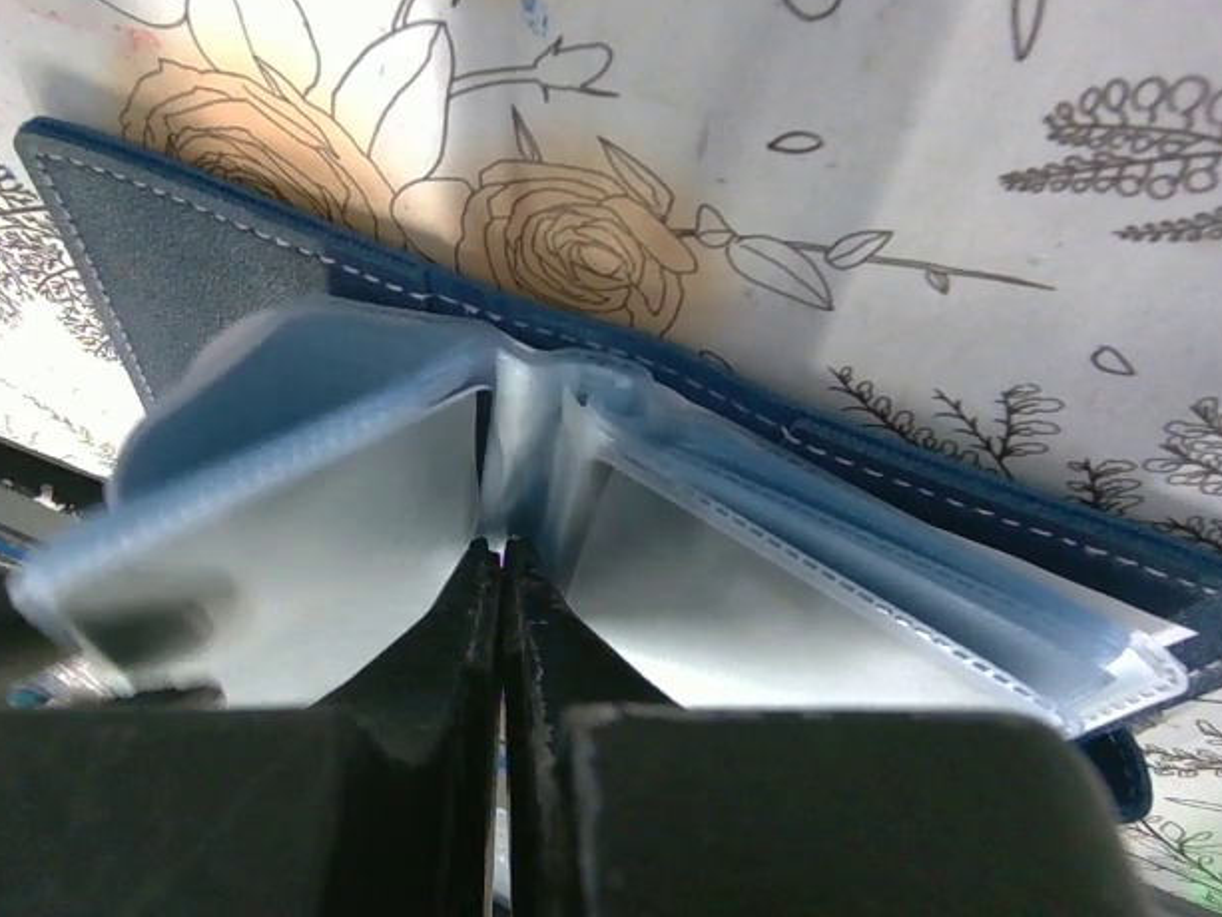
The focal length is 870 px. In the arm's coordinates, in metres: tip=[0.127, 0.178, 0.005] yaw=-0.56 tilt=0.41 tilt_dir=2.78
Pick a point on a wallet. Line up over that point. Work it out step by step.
Wallet: at (808, 569)
Going straight down, the gripper lands at: (512, 537)
Gap right in the image ≈ 0.042 m
Gap up in the image ≈ 0.048 m (measured in the arm's xy plane; from this camera angle, the point appears below the landing spot)
Image right, in the arm's axes = (cos(yaw), sin(yaw)) = (cos(-0.56), sin(-0.56)) = (0.847, -0.531)
Image up, in the arm's axes = (-sin(yaw), cos(yaw)) = (0.531, 0.847)
Move = gap right * image right + gap up * image up = 0.042 * (0.847, -0.531) + 0.048 * (0.531, 0.847) = (0.061, 0.018) m
Goal = tip + move = (0.127, 0.178) + (0.061, 0.018) = (0.188, 0.196) m
Distance to move = sqrt(0.061^2 + 0.018^2) = 0.064 m
Already lined up (within 0.02 m)? 0.064 >= 0.02, so no
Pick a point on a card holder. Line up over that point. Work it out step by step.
Card holder: at (321, 467)
Going straight down, the gripper lands at: (512, 537)
Gap right in the image ≈ -0.009 m
Gap up in the image ≈ 0.057 m
Image right, in the arm's axes = (cos(yaw), sin(yaw)) = (cos(-0.56), sin(-0.56)) = (0.847, -0.531)
Image up, in the arm's axes = (-sin(yaw), cos(yaw)) = (0.531, 0.847)
Move = gap right * image right + gap up * image up = -0.009 * (0.847, -0.531) + 0.057 * (0.531, 0.847) = (0.023, 0.053) m
Goal = tip + move = (0.127, 0.178) + (0.023, 0.053) = (0.150, 0.231) m
Distance to move = sqrt(0.023^2 + 0.053^2) = 0.058 m
Already lined up (within 0.02 m)? 0.058 >= 0.02, so no
